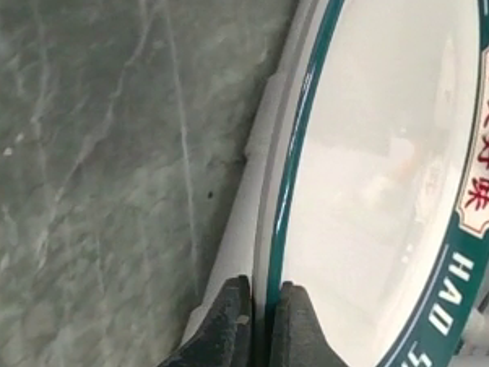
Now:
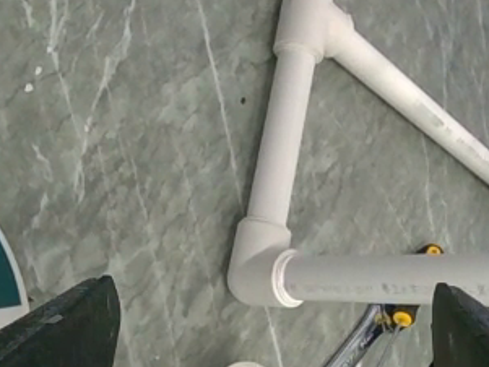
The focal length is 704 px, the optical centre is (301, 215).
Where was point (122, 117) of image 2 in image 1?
[93, 193]
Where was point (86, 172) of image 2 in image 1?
[50, 241]
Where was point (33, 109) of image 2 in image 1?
[8, 172]
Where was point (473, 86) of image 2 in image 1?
hidden
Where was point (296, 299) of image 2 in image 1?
out of view
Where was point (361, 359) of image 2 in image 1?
out of view
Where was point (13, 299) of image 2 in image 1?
out of view
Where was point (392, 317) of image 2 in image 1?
out of view
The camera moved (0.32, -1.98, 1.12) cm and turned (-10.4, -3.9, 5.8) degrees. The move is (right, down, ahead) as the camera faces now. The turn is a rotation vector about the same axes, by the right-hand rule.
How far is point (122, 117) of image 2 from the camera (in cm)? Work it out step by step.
In image 1: (93, 193)
Lens distortion: small
Without the rotation = (93, 193) rotated by (10.4, 3.9, -5.8) degrees = (133, 84)
Shift in y = 84 - 117 = -33 px
Pixels from centre = 84 - 215 = -131 px
Depth = (focal length * move down - pixels from centre * move ahead) / shift = (704 * (-1.98) - (-131) * 1.12) / (-33) = (-1393.92 - (-146.72)) / (-33) = -1247.2 / (-33) = 37.8 cm
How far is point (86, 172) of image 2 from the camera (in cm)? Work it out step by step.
In image 1: (50, 241)
Lens distortion: small
Without the rotation = (50, 241) rotated by (10.4, 3.9, -5.8) degrees = (99, 136)
Shift in y = 136 - 172 = -36 px
Pixels from centre = 136 - 215 = -79 px
Depth = (focal length * move down - pixels from centre * move ahead) / shift = (704 * (-1.98) - (-79) * 1.12) / (-36) = (-1393.92 - (-88.48)) / (-36) = -1305.44 / (-36) = 36.3 cm
